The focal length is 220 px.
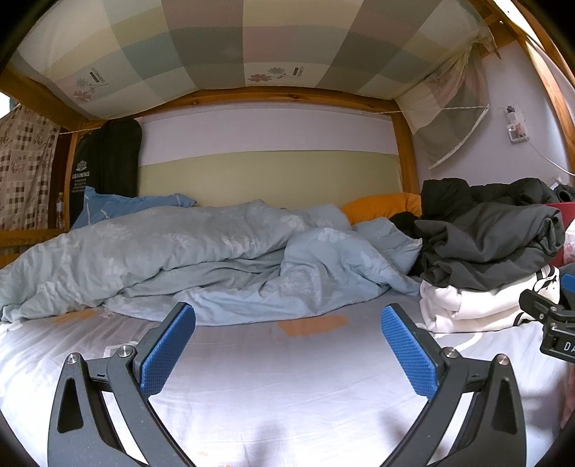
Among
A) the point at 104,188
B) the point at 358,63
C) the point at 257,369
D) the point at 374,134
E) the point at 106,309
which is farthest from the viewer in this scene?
the point at 374,134

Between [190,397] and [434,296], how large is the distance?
0.36 meters

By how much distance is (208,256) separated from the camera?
594 millimetres

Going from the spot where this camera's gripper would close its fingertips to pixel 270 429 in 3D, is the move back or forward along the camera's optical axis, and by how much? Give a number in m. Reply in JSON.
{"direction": "forward", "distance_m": 0.022}

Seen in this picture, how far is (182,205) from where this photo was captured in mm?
865

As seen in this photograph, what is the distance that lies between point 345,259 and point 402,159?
0.96 metres

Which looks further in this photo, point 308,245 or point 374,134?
point 374,134

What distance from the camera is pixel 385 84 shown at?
2.748ft

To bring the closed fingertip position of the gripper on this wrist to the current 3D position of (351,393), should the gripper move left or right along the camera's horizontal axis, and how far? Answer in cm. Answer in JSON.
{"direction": "right", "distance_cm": 7.3}

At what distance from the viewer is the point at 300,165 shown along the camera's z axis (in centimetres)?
105.7

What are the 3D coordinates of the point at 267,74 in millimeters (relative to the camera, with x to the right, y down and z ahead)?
(-82, -734, 775)

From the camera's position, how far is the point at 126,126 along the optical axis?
820mm

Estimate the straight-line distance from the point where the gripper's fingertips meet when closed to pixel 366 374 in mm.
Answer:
190

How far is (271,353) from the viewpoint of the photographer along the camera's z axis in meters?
0.30

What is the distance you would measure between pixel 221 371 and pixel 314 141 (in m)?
1.09

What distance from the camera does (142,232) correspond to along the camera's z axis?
0.58m

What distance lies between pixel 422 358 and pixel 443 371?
0.01 m

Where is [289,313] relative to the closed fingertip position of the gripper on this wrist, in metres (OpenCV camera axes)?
(0.007, 0.110, 0.289)

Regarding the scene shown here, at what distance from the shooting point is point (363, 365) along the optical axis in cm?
24.3

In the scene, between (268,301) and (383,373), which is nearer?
(383,373)

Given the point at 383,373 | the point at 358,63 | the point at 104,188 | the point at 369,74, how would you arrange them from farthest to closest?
the point at 104,188, the point at 369,74, the point at 358,63, the point at 383,373

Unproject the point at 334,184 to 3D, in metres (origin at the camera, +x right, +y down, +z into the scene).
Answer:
(0.247, -0.282, 1.087)

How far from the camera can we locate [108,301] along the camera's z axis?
436 millimetres

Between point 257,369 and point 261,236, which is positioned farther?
point 261,236

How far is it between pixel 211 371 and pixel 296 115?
3.825 ft

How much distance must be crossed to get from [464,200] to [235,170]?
94.6cm

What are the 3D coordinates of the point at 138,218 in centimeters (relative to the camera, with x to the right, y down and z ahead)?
(-50.9, -7.5, 63.8)
